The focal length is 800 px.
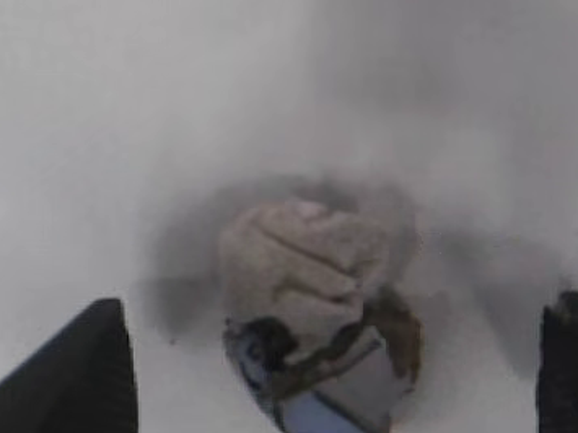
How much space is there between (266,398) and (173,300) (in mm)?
25

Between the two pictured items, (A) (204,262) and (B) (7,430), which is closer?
(B) (7,430)

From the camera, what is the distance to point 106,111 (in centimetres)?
11.5

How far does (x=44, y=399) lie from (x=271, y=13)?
54 mm

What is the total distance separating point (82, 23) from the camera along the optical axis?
10.9cm

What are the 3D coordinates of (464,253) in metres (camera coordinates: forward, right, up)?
(0.119, 0.026, -0.005)

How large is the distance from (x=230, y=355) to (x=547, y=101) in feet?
0.190

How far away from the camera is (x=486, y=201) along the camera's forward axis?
11.4 centimetres

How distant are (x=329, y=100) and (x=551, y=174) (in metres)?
0.033

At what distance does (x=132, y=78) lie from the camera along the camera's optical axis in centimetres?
11.2

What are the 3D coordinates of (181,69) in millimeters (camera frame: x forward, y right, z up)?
(111, -15, 20)

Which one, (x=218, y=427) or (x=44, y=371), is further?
(x=218, y=427)

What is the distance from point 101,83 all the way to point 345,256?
4.2 centimetres

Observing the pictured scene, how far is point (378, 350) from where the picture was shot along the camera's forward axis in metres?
0.112

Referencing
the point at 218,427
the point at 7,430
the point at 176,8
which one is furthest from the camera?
the point at 218,427

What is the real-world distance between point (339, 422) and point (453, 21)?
57mm

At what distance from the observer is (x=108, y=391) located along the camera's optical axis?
0.109 m

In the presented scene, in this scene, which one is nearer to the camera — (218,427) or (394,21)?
(394,21)

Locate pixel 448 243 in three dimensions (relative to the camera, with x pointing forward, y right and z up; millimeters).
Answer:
(118, 24, -4)

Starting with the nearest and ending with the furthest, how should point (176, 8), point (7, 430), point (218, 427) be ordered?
1. point (7, 430)
2. point (176, 8)
3. point (218, 427)

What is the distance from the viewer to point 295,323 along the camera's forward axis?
108mm

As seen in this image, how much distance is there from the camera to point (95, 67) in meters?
0.112

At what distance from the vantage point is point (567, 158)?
110 mm
